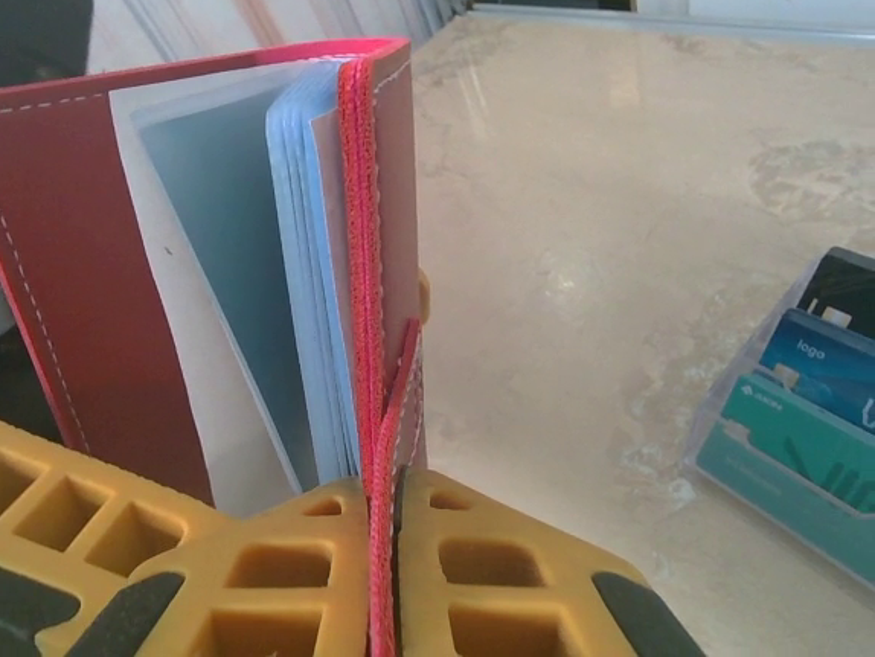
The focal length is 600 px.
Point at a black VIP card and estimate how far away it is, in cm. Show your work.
Position in the image: (839, 294)
Opposite edges: (835, 323), (860, 254)
Apparent size = sqrt((860 - 835)**2 + (323 - 254)**2) = 73 px
Real size ~ 3.5 cm
Depth = focal length * real size / apparent size = 600 * 3.5 / 73 = 28.8 cm
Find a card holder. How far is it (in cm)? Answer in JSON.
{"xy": [775, 450], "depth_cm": 28.4}
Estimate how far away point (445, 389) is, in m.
0.416
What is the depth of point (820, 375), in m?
0.282
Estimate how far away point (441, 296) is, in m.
0.475
